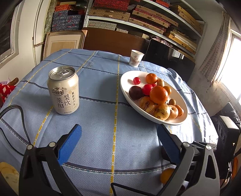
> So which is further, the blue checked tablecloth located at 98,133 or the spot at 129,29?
the spot at 129,29
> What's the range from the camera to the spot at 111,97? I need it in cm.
approx. 25.7 cm
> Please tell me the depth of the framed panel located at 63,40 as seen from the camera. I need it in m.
approx. 0.905 m
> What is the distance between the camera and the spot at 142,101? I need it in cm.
approx. 21.9 cm
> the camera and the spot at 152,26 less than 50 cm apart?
no
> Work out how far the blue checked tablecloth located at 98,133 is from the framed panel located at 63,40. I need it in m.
approx. 1.344 m
